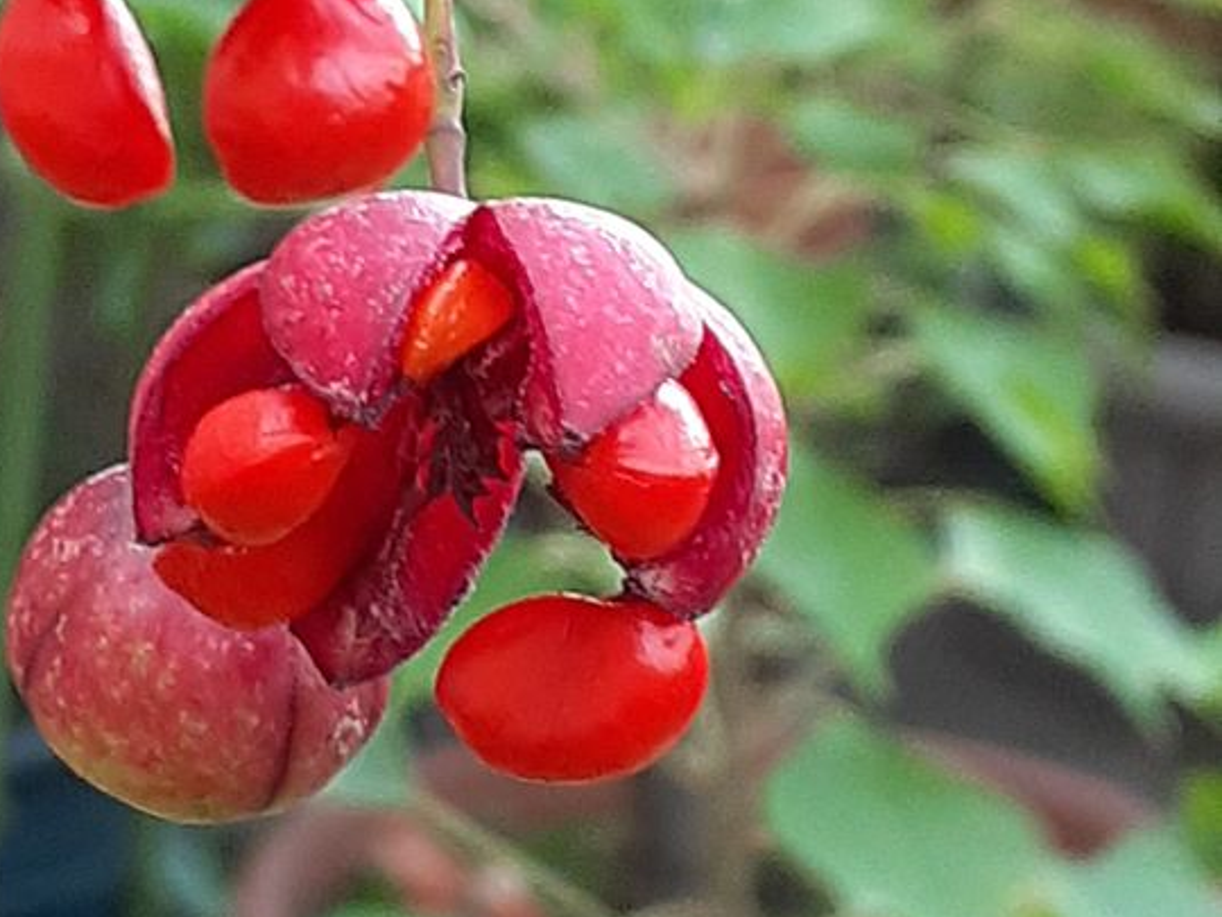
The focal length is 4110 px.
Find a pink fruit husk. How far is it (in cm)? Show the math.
Pixel: (467, 410)
Opposite edges: (136, 392), (777, 399)
Size in pixels = √((777 - 136)² + (399 - 392)²) = 641 px
Physical size ≈ 1.8 cm
Distance = focal length × physical size / size in pixels = 4110 × 1.8 / 641 = 11.5 cm
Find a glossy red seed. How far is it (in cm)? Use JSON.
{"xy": [573, 687], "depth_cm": 11.8}
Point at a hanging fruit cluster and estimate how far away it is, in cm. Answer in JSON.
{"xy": [374, 315], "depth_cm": 11.3}
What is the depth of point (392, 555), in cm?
12.1
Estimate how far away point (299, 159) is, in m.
0.11
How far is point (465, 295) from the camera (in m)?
0.12
